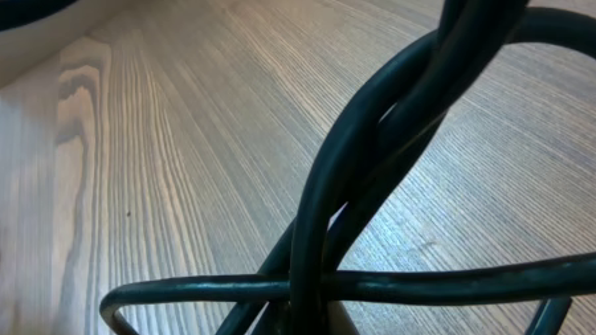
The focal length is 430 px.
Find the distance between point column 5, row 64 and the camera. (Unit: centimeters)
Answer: 76.1
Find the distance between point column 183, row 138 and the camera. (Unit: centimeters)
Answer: 44.0
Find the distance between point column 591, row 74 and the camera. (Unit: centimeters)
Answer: 28.8
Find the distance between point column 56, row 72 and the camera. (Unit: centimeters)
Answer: 72.1
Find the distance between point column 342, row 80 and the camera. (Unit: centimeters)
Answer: 39.4
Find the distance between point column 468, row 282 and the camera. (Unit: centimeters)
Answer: 7.1
